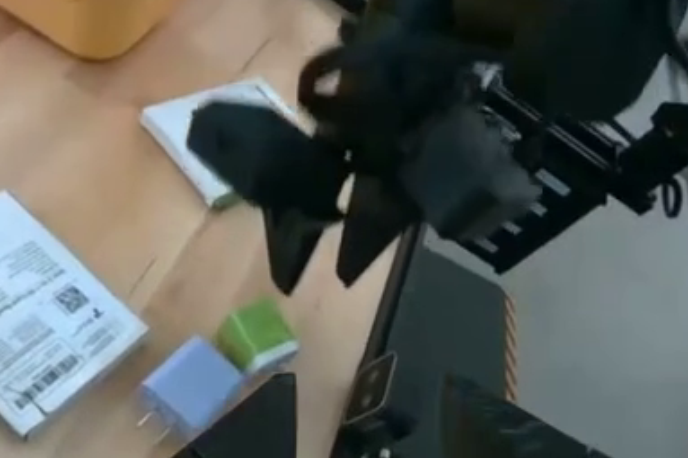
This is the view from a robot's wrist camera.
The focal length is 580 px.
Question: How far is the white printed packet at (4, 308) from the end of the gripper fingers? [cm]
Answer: 24.3 centimeters

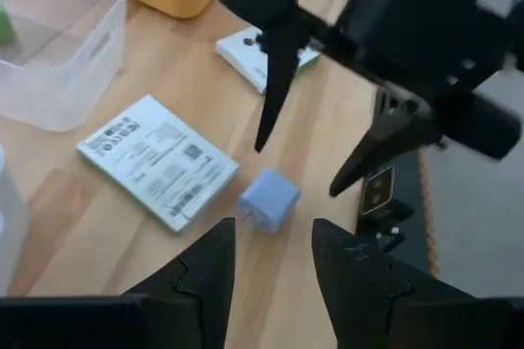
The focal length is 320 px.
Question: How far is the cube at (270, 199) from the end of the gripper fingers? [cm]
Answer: 16.3 centimeters

